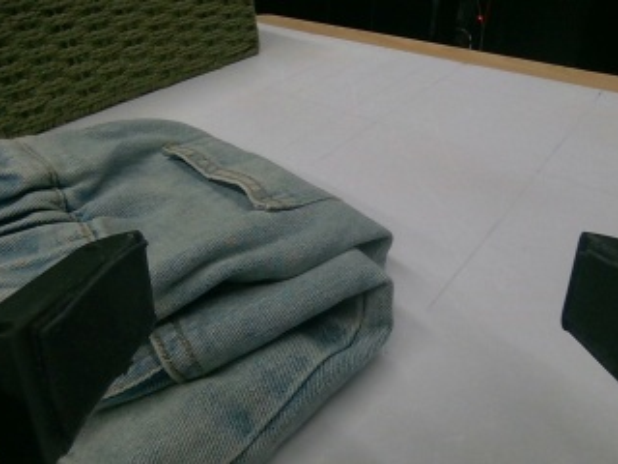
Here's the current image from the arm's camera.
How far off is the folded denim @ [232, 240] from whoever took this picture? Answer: 151mm
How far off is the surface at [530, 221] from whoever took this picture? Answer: 217mm
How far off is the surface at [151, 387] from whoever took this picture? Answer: 134mm
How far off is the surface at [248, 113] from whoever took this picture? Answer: 342mm
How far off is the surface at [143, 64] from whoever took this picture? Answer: 372mm
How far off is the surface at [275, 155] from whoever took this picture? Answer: 287mm
